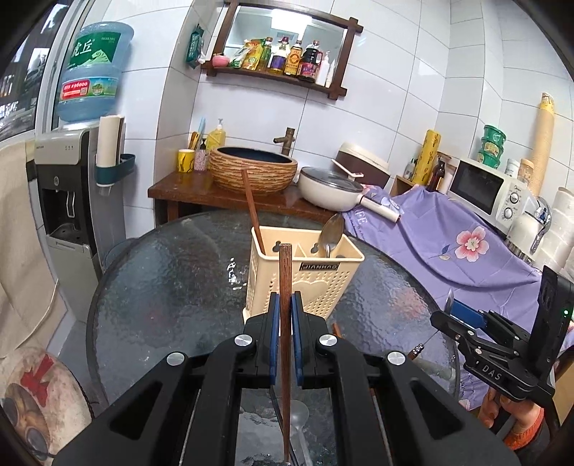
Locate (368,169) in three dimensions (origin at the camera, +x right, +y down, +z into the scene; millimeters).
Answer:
(404, -355, 988)

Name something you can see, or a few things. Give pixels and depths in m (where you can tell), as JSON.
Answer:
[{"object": "cream perforated plastic utensil holder", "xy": [305, 276], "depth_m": 0.266}, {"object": "metal spoon", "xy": [332, 229], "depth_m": 0.311}, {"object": "brown chopstick", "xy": [251, 207], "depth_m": 0.271}, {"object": "wooden counter", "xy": [201, 191], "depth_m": 0.779}, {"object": "dark wooden chopstick", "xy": [285, 286], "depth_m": 0.120}, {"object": "woven basin", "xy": [252, 172]}]

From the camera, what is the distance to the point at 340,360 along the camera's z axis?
0.07m

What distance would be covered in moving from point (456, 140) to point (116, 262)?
1.63m

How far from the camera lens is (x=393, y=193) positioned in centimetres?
131.8

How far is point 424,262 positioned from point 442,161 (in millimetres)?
636

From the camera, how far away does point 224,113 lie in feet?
3.28

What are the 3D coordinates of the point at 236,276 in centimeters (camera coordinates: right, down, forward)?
(-10.1, 7.1, 43.1)

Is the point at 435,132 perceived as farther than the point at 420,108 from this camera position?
No

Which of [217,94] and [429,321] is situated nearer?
[429,321]

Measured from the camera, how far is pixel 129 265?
363 mm

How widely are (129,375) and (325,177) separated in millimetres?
872

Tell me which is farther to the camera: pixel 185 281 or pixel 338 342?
pixel 185 281

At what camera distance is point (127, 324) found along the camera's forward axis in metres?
0.26

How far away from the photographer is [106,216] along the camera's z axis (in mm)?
651

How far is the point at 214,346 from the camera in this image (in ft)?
0.93

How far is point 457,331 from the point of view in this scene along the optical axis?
14.6 cm

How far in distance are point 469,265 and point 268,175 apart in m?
0.86
